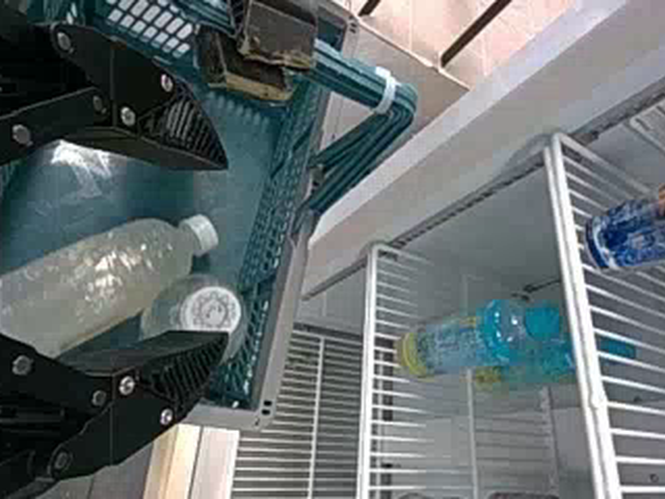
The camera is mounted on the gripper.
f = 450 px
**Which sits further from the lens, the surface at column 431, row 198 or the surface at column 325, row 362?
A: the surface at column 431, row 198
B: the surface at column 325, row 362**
B

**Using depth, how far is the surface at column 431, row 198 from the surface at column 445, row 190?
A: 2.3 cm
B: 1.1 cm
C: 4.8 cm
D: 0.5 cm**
A

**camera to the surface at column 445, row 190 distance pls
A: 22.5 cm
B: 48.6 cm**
B

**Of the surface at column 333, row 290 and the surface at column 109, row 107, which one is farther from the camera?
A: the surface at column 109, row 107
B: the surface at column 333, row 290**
B

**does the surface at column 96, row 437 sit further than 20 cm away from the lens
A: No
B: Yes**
A

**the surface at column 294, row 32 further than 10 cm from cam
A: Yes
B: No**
A

